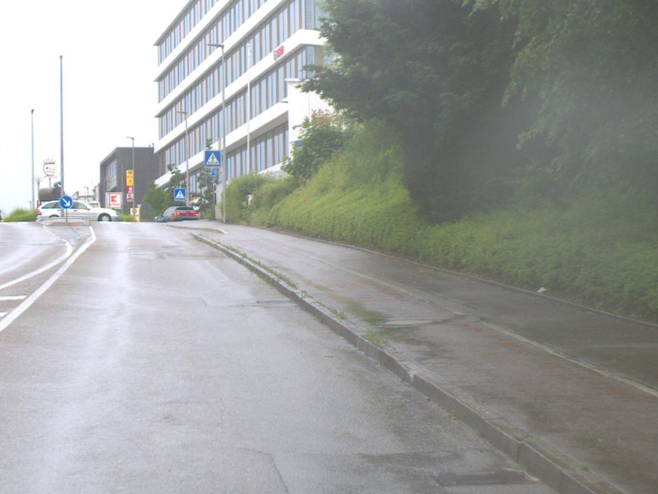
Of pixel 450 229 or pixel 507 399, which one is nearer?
pixel 507 399

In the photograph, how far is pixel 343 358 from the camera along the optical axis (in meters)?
18.2

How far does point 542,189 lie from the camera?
33.7m

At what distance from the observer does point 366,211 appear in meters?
49.4

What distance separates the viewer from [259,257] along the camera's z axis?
4221cm

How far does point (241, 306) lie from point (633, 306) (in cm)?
602

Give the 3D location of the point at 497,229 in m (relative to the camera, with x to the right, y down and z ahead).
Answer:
(2.68, -0.28, 32.12)

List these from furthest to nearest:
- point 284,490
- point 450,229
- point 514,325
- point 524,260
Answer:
point 450,229 > point 524,260 > point 514,325 > point 284,490

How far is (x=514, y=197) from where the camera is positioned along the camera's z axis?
36.5 metres

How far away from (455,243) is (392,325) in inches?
567

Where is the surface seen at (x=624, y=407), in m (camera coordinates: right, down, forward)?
(1.89, 1.02, 12.92)

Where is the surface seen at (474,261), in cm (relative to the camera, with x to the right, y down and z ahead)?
(237, 23, 3274)

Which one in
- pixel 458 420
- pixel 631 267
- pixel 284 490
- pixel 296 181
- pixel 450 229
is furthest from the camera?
pixel 296 181

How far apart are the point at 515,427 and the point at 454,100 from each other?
2480 cm

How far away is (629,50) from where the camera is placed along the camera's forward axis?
22460mm

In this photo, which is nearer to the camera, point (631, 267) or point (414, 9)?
point (631, 267)

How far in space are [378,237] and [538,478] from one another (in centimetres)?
3566

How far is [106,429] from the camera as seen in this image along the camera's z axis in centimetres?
1261

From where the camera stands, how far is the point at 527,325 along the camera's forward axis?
20.1 metres

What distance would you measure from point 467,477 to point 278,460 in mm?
1173

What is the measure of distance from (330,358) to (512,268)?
1141cm

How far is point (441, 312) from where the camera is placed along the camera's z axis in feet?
73.9

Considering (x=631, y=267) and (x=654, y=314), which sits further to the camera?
(x=631, y=267)
